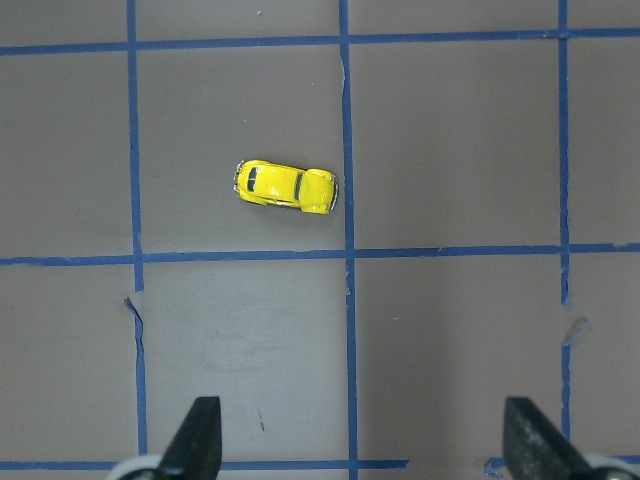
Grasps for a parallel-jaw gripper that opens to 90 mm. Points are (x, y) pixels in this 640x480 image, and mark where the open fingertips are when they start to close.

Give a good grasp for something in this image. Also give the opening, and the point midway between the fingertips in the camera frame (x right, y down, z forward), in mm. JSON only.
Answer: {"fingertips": [[281, 216], [290, 159]], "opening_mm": 65, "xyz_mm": [-43, -57, 515]}

